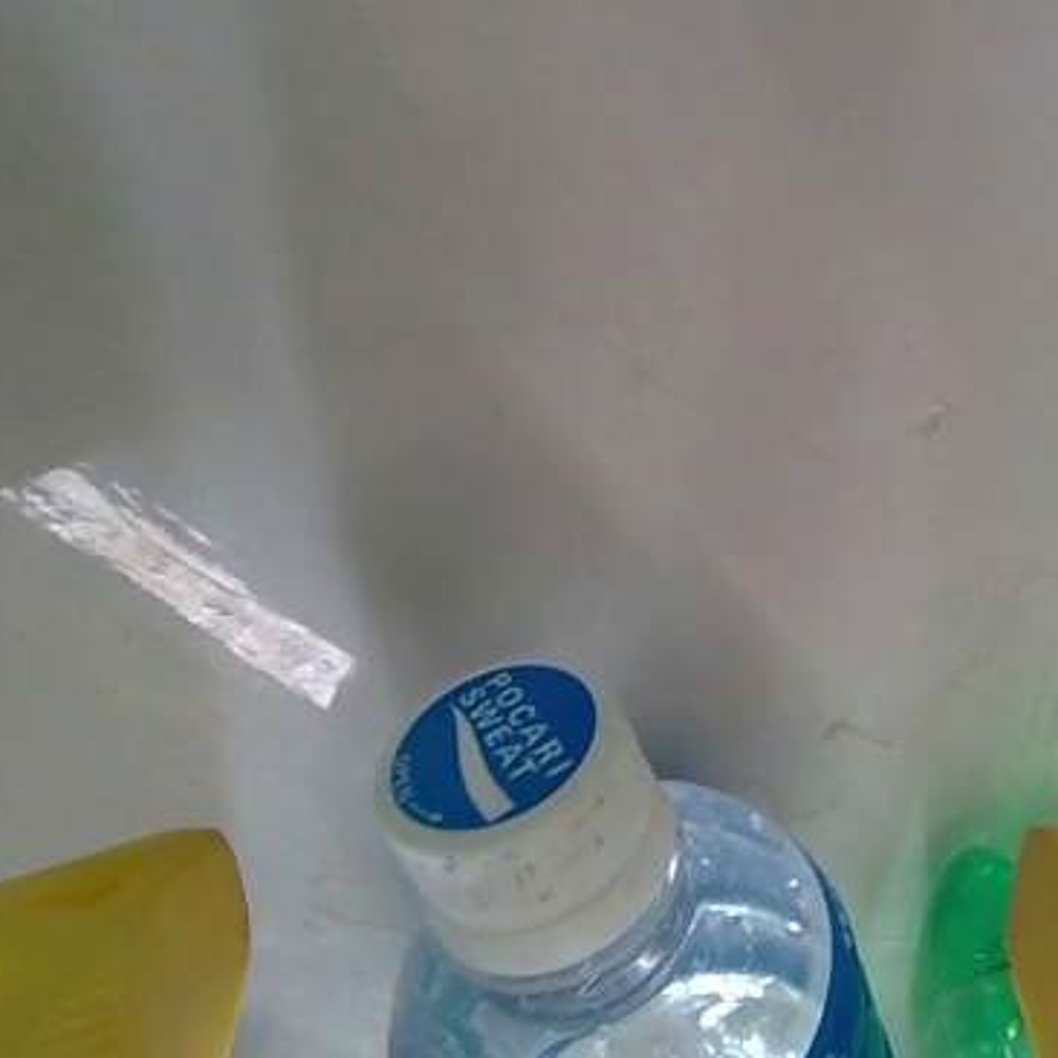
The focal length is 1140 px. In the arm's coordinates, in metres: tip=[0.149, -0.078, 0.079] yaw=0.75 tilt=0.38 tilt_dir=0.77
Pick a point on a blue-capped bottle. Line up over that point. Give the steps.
Blue-capped bottle: pixel (550, 880)
Going straight down, the gripper lands at: (437, 531)
Offset right in the picture ≈ -0.001 m
Offset up in the picture ≈ -0.017 m
Picture right, in the arm's axes = (cos(yaw), sin(yaw)) = (cos(0.75), sin(0.75)) = (0.732, 0.682)
Picture up, in the arm's axes = (-sin(yaw), cos(yaw)) = (-0.682, 0.732)
Move = offset right × picture right + offset up × picture up = -0.001 × (0.732, 0.682) + (-0.017) × (-0.682, 0.732) = (0.011, -0.013) m
Goal = tip + move = (0.149, -0.078) + (0.011, -0.013) = (0.160, -0.091) m
Length of the move = √(0.011² + (-0.013)²) = 0.017 m
Lined up before moving (within 0.02 m)? 0.017 < 0.02, so yes
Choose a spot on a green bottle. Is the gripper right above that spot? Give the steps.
Green bottle: pixel (981, 987)
Going straight down, the gripper lands at: (437, 531)
Offset right in the picture ≈ 0.077 m
Offset up in the picture ≈ -0.089 m
Picture right, in the arm's axes = (cos(yaw), sin(yaw)) = (cos(0.75), sin(0.75)) = (0.732, 0.682)
Picture up, in the arm's axes = (-sin(yaw), cos(yaw)) = (-0.682, 0.732)
Move = offset right × picture right + offset up × picture up = 0.077 × (0.732, 0.682) + (-0.089) × (-0.682, 0.732) = (0.117, -0.013) m
Goal = tip + move = (0.149, -0.078) + (0.117, -0.013) = (0.266, -0.091) m
Length of the move = √(0.117² + (-0.013)²) = 0.118 m
Lined up (within 0.02 m)? 0.118 ≥ 0.02, so no
